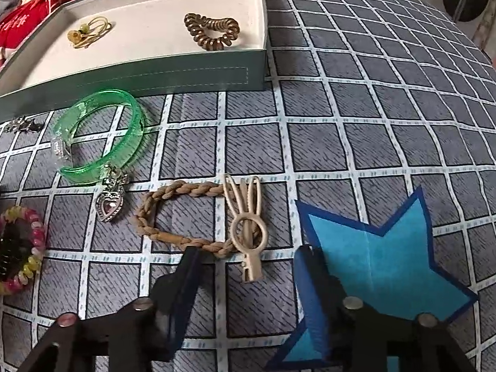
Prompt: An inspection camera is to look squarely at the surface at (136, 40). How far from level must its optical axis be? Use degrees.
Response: 90°

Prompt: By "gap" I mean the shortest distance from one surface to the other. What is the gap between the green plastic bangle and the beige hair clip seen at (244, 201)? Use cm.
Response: 6 cm

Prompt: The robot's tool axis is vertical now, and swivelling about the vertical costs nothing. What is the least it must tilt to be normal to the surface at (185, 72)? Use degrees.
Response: 90°

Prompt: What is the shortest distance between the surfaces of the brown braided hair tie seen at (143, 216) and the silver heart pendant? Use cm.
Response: 1 cm

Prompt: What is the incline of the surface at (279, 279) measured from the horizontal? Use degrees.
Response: 0°

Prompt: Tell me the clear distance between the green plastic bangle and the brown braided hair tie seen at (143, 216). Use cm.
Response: 3 cm

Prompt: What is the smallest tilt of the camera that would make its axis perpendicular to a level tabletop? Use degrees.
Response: 27°

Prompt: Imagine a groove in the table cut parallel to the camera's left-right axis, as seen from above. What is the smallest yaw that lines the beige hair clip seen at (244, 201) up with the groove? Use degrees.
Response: 83°

